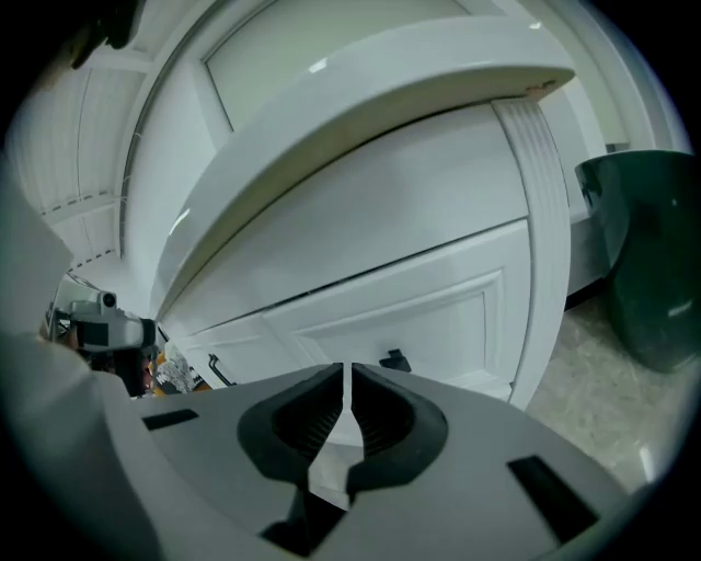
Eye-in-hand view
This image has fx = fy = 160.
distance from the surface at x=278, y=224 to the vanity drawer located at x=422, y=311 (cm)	15.3
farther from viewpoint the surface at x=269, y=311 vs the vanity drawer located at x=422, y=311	surface at x=269, y=311
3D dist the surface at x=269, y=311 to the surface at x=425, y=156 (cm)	21.8
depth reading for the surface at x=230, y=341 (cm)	26.0
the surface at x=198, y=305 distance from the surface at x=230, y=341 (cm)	8.9
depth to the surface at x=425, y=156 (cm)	9.2
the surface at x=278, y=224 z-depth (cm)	13.8
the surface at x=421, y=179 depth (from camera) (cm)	10.0
